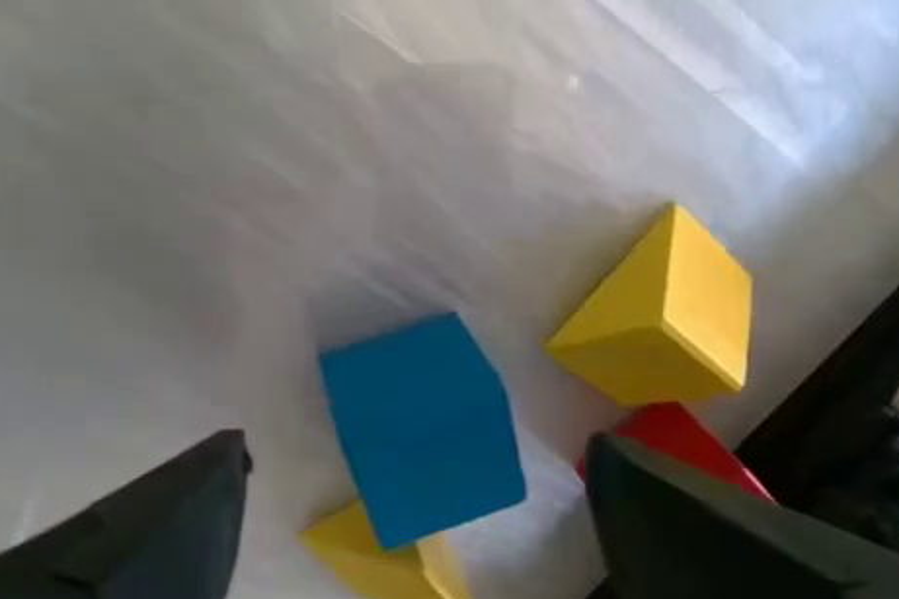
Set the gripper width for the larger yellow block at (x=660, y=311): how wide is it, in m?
Roughly 0.034 m

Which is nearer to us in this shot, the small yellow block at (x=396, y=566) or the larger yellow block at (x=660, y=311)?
The larger yellow block

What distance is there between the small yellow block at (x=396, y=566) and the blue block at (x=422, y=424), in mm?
Roughly 41 mm

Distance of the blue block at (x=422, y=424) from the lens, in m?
Roughly 0.116 m

